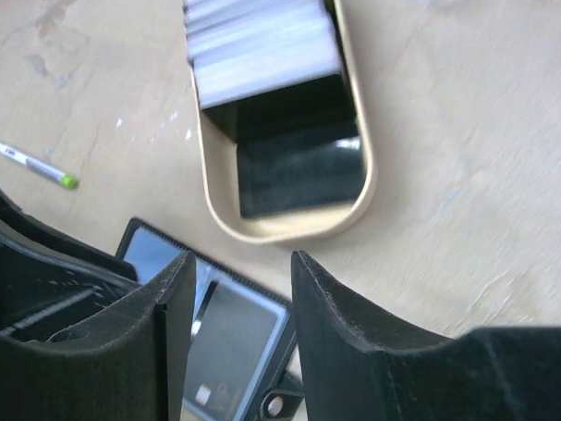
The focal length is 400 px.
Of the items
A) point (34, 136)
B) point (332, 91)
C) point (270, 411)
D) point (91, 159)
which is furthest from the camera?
point (34, 136)

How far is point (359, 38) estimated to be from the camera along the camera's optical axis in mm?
273

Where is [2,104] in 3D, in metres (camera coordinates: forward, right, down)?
(0.383, -0.282, -0.108)

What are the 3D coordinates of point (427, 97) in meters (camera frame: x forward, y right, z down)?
(0.256, 0.090, -0.069)

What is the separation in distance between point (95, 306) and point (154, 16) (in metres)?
0.252

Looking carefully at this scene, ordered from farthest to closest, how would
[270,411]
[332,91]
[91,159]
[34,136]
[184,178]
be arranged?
[34,136], [91,159], [184,178], [270,411], [332,91]

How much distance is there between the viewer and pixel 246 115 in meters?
0.247

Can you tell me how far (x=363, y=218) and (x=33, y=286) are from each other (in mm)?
189

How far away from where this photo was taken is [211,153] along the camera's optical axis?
0.849 feet

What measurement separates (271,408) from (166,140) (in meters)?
0.210

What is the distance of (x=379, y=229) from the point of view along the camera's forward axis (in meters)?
0.255

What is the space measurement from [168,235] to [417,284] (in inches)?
6.95

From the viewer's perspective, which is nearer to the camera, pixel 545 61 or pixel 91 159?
pixel 545 61

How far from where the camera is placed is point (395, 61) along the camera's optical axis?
264 millimetres

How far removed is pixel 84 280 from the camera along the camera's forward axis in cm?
19.2

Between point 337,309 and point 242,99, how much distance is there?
169 mm

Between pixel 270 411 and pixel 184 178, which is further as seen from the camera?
pixel 184 178

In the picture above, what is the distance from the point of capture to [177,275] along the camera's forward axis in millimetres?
113

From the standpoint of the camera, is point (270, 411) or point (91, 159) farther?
point (91, 159)

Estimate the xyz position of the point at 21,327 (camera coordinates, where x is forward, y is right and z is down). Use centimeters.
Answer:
(17.5, -12.0, 5.4)

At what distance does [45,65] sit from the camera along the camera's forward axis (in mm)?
368

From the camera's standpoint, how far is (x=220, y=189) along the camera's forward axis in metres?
0.262

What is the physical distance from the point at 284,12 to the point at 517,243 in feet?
0.597
